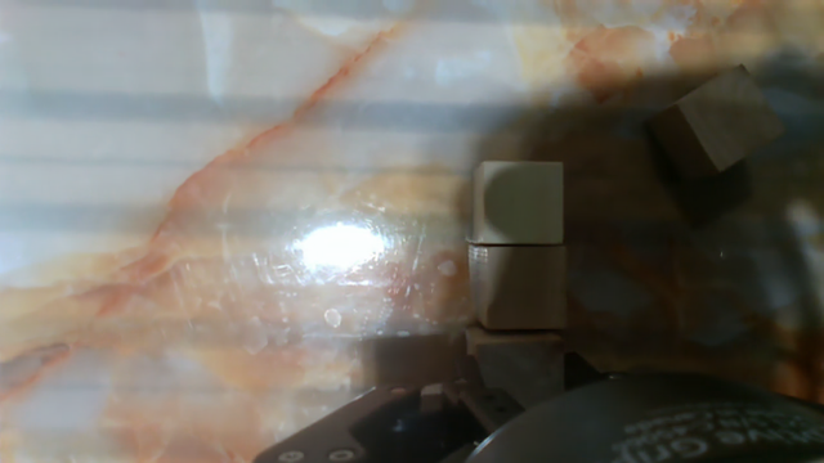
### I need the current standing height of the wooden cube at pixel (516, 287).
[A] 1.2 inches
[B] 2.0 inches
[A]

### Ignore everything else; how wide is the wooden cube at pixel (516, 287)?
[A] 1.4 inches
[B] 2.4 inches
[A]

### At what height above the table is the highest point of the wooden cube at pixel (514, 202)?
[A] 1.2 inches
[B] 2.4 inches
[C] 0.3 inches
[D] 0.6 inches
[A]

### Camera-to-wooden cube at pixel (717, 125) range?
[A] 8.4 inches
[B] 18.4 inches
[A]

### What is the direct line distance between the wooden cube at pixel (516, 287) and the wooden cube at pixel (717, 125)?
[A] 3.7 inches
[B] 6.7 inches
[A]

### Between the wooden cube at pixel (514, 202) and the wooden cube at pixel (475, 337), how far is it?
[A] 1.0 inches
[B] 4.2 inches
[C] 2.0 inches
[C]

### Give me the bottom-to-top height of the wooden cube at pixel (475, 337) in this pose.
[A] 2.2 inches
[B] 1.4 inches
[B]

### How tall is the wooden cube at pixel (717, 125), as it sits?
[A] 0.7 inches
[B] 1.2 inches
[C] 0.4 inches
[B]

